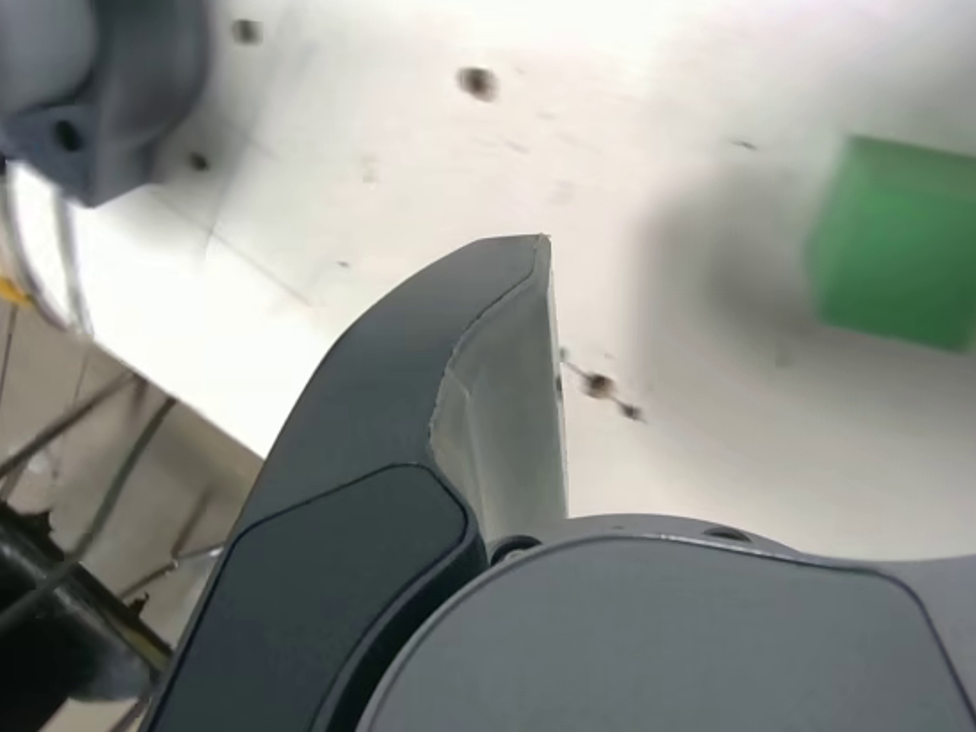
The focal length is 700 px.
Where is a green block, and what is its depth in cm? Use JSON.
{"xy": [921, 233], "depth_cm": 16.5}
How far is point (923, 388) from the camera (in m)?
0.228
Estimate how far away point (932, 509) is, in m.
0.250
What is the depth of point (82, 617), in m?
1.230
